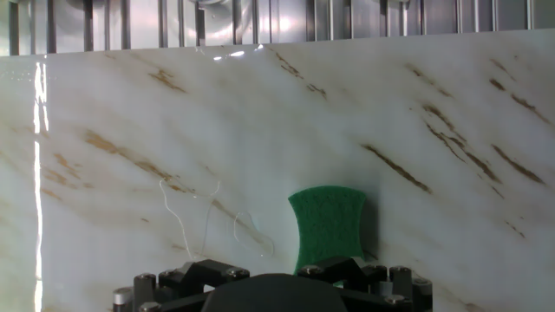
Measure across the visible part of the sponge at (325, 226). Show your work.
Physical span ≈ 6.1 cm
Endpoints: (298, 229), (359, 223)
Apparent span = √((359 − 298)² + (229 − 223)²) = 61 px
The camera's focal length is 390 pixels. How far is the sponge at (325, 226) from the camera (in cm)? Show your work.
Distance = focal length × physical span / apparent span = 390 × 6.1 / 61 = 39.0 cm
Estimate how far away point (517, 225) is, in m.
0.429
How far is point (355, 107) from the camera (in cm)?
42.7
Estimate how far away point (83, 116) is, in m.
0.422
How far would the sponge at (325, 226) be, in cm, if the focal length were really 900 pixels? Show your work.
Distance = focal length × physical span / apparent span = 900 × 6.1 / 61 = 90.0 cm
